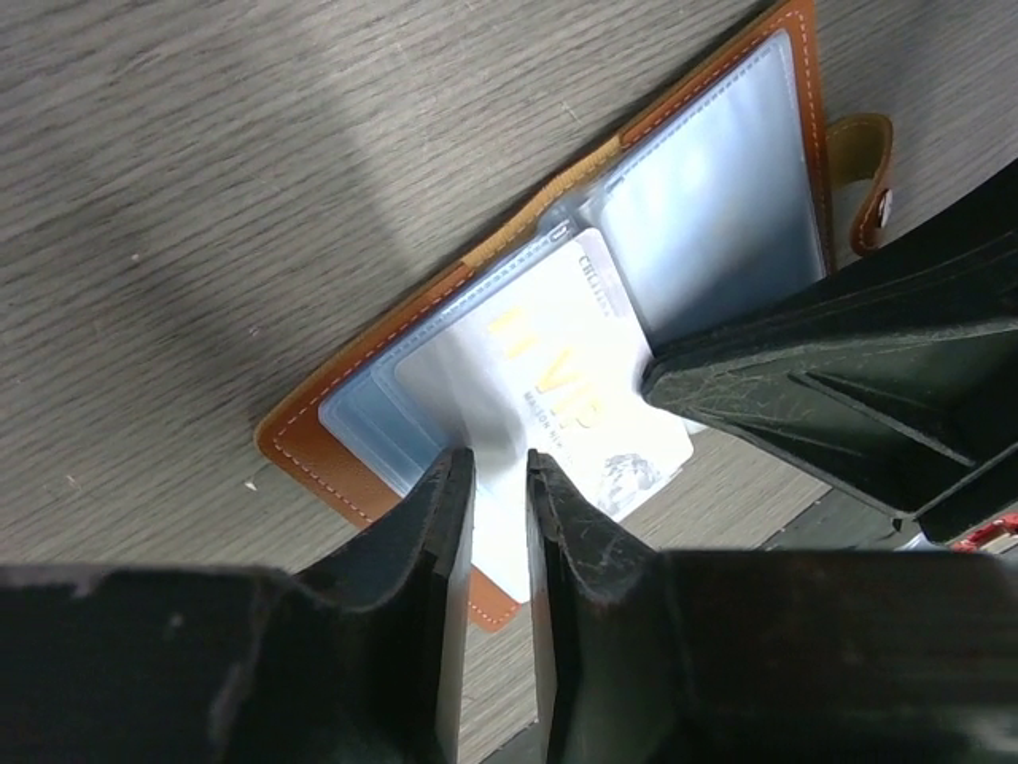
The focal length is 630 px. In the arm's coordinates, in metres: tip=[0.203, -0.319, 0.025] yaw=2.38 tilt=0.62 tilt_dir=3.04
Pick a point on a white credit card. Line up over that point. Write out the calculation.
White credit card: at (538, 370)
Spot straight below the gripper: (488, 453)
Error right in the picture ≈ 0.013 m
Error up in the picture ≈ 0.020 m
Picture right, in the arm's axes = (cos(yaw), sin(yaw)) = (cos(2.38), sin(2.38)) = (-0.724, 0.690)
Picture up, in the arm's axes = (-sin(yaw), cos(yaw)) = (-0.690, -0.724)
Move = error right * picture right + error up * picture up = 0.013 * (-0.724, 0.690) + 0.020 * (-0.690, -0.724) = (-0.023, -0.006) m
Target = tip + move = (0.203, -0.319) + (-0.023, -0.006) = (0.180, -0.325) m
Length of the move = sqrt((-0.023)^2 + (-0.006)^2) = 0.024 m
Lined up before the move (within 0.02 m)? 0.024 >= 0.02, so no
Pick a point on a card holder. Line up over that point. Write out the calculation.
Card holder: at (581, 194)
Spot straight below the gripper: (488, 453)
Error right in the picture ≈ 0.024 m
Error up in the picture ≈ 0.059 m
Picture right, in the arm's axes = (cos(yaw), sin(yaw)) = (cos(2.38), sin(2.38)) = (-0.724, 0.690)
Picture up, in the arm's axes = (-sin(yaw), cos(yaw)) = (-0.690, -0.724)
Move = error right * picture right + error up * picture up = 0.024 * (-0.724, 0.690) + 0.059 * (-0.690, -0.724) = (-0.058, -0.026) m
Target = tip + move = (0.203, -0.319) + (-0.058, -0.026) = (0.145, -0.345) m
Length of the move = sqrt((-0.058)^2 + (-0.026)^2) = 0.064 m
Lined up before the move (within 0.02 m)? 0.064 >= 0.02, so no
